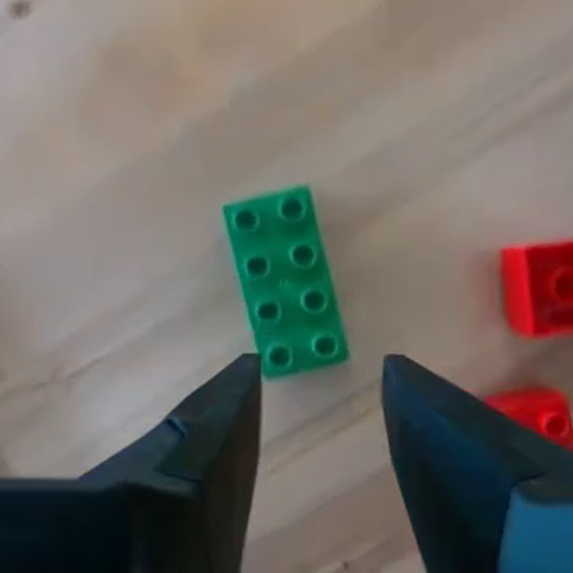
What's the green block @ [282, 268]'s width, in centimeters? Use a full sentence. The span of the green block @ [282, 268] from edge to edge is 3.0 centimeters.
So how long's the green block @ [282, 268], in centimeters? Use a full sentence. From one end to the other, the green block @ [282, 268] is roughly 6.2 centimeters.
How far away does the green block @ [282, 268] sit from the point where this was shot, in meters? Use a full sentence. Looking through the camera, the green block @ [282, 268] is about 0.178 meters away.
